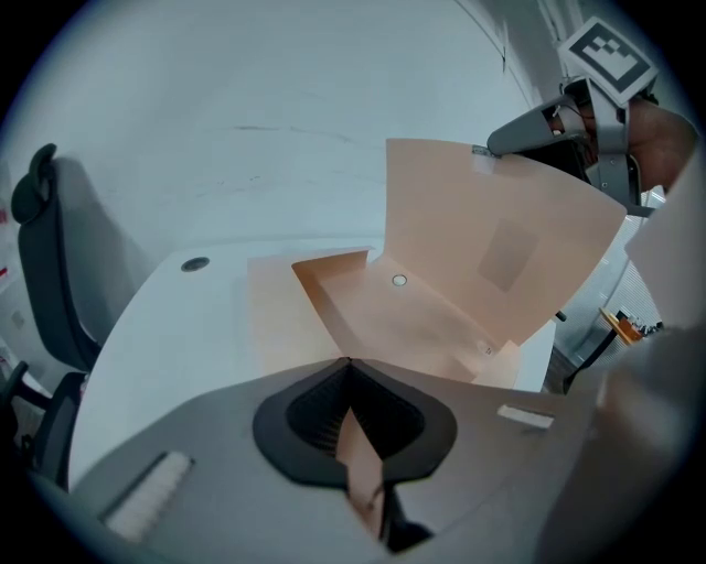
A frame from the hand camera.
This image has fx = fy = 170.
Measured from the camera, pixel [342, 207] is 51.0 cm away.
In this image, the depth of pixel [207, 232] is roughly 36.3 cm.
Along the camera's viewing axis, pixel [235, 213] is 37.7 cm out.
